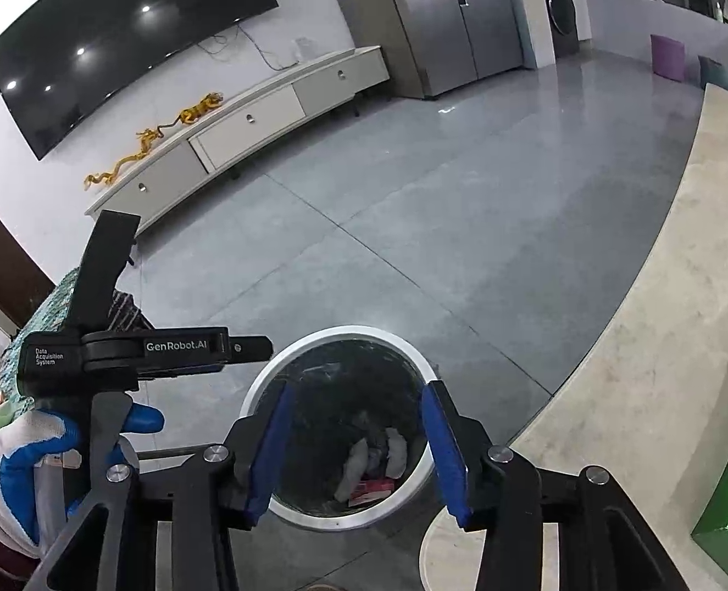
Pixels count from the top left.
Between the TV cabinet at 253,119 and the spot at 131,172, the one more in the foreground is the spot at 131,172.
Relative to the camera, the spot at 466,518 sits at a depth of 0.2 feet.
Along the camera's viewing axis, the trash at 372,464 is 1.6 feet out.
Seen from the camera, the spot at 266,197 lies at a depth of 4.6 feet.
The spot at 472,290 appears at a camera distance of 2.4 feet.
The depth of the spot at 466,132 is 4.2 feet.
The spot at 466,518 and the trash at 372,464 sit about 1.6 feet from each other.
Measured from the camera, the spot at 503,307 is 2.3 feet away.
